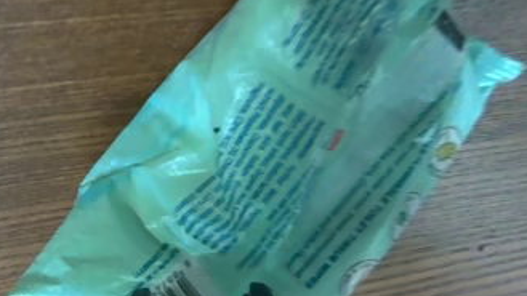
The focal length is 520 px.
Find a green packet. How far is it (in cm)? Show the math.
Pixel: (261, 181)
Edge pixels: (176, 68), (391, 245)
Span in the image = √((391 − 176)² + (245 − 68)²) = 278 px
True span ≈ 6.4 cm
Depth = focal length × true span ÷ span in the image = 520 × 6.4 ÷ 278 = 12.0 cm
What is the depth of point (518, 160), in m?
0.17
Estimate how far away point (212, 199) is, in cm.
11.0
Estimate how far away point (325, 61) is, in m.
0.10
